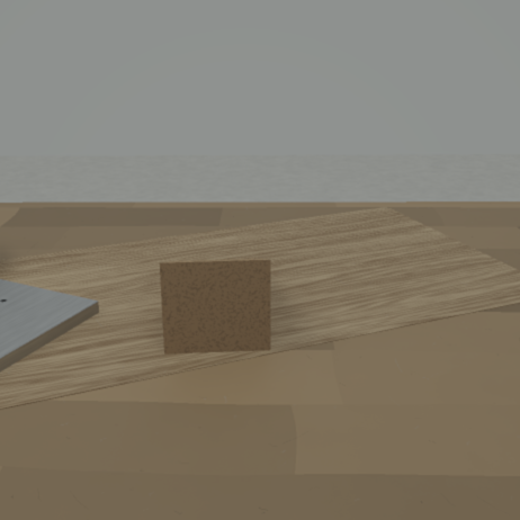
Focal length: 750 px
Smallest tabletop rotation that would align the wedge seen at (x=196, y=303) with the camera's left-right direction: 86 deg
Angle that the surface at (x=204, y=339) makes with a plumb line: 0 deg
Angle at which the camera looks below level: 21 deg
